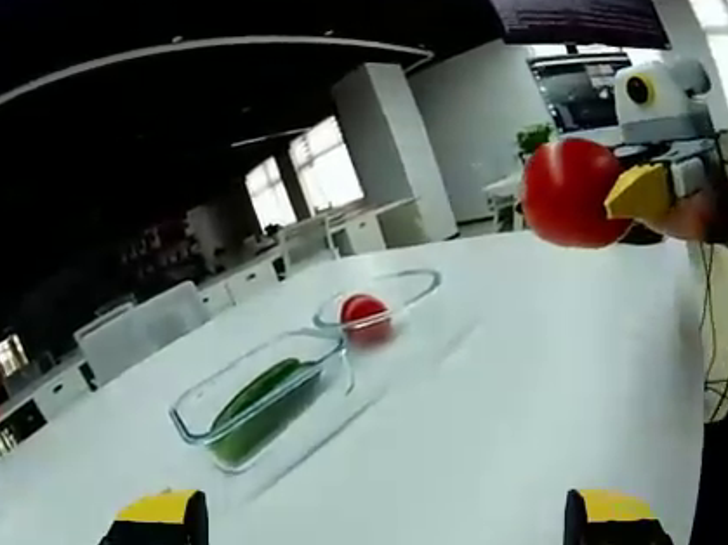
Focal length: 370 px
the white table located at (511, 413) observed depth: 0.25 meters
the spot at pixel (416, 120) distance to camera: 4.40 meters
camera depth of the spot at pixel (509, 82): 3.98 meters
